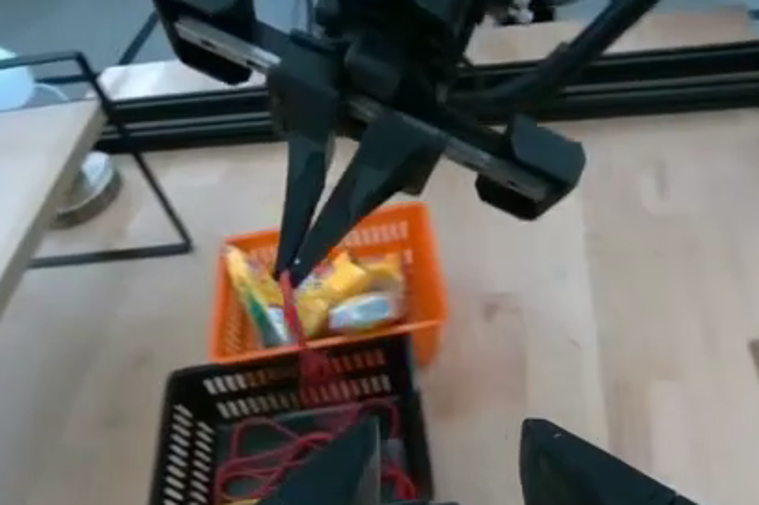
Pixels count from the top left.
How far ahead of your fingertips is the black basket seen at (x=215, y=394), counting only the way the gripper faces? About 10in.
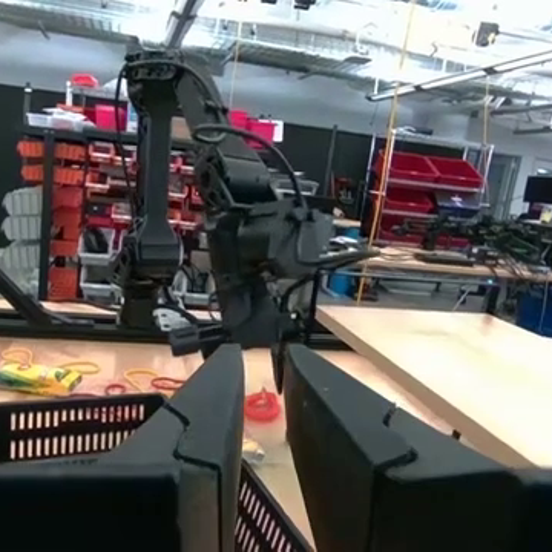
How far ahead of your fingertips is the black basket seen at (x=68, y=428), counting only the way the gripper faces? About 10in.
